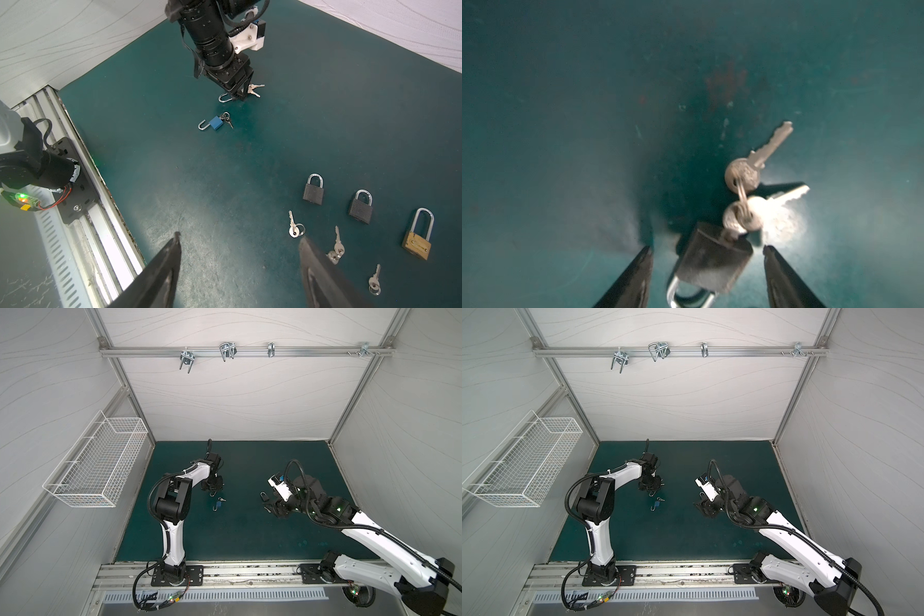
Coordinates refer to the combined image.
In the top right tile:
Operator: Please report the distance between the lens and the small dark-grey metal padlock at (713, 264). (Unit: mm) Roughly is fine. Answer in JSON.
Robot: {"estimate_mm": 90}
Operator: The gripper needs to line up with the small dark-grey metal padlock at (713, 264); what side-to-side move does that take? (Unit: mm) Roughly is fine. Answer in JSON. Count right as positive.
Robot: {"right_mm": 4}
